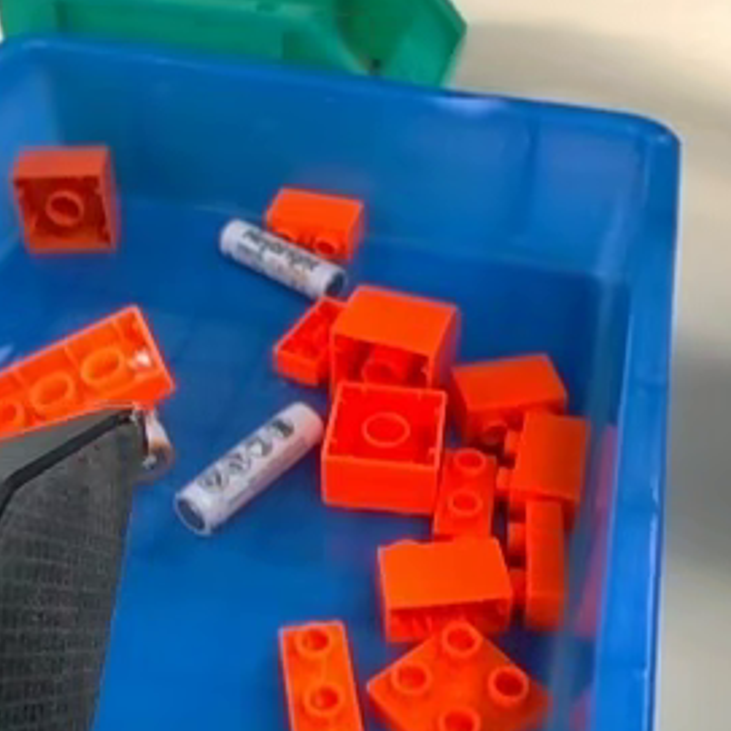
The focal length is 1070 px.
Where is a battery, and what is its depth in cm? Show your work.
Position in the image: (241, 476)
Opposite edges: (184, 522), (314, 413)
Size in the image = sqrt((314 - 184)**2 + (522 - 413)**2) = 170 px
True size ~ 4.5 cm
Distance from the camera = focal length * true size / size in the image = 1070 * 4.5 / 170 = 28.3 cm
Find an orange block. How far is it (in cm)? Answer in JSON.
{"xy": [457, 705], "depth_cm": 22.0}
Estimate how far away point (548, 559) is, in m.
0.248
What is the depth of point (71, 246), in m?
0.353
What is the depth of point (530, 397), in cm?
29.1
